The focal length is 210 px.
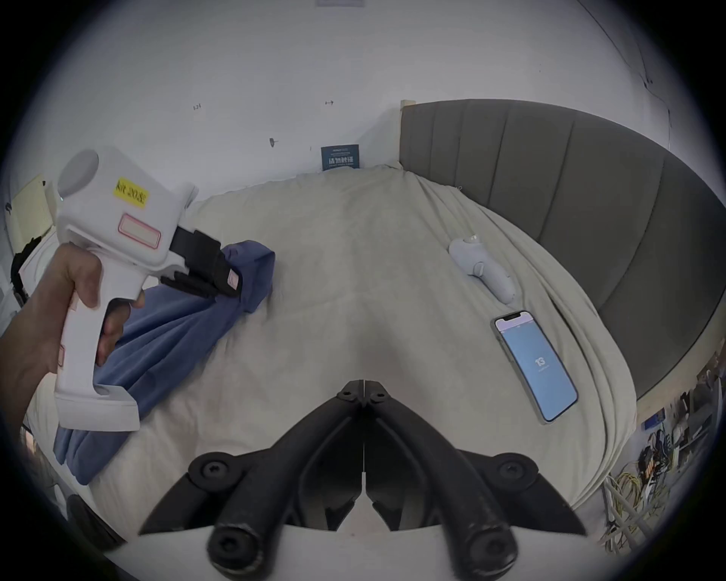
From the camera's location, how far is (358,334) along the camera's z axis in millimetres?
234

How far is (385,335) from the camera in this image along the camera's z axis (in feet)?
0.761

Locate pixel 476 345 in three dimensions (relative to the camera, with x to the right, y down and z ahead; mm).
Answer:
(127, 62, 215)

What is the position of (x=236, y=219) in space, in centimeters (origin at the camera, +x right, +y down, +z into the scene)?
(-33.6, -18.9, 48.7)

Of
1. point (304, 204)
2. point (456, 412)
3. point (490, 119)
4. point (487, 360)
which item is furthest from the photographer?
point (304, 204)

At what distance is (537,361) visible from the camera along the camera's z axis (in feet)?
0.614

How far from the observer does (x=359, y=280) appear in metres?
0.294

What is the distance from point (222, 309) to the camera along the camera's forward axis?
230 millimetres

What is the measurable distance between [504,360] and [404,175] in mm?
692

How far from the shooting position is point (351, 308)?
260mm

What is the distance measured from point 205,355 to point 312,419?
0.737ft

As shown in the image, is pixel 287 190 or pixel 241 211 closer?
pixel 241 211

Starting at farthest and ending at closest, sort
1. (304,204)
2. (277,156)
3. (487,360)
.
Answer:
(277,156) > (304,204) > (487,360)

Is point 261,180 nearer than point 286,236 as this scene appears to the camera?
No

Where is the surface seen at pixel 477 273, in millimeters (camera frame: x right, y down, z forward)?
(169, -26, 288)

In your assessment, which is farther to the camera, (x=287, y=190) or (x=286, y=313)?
(x=287, y=190)

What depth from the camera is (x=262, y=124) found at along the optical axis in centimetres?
70.0

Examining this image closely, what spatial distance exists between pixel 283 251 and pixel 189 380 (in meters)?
0.252

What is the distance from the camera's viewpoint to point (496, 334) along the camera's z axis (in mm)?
222

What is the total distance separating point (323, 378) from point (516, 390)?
7.98 inches

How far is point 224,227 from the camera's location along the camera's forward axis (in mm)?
456

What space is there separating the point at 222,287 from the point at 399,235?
29.0 cm

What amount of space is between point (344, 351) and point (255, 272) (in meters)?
0.162
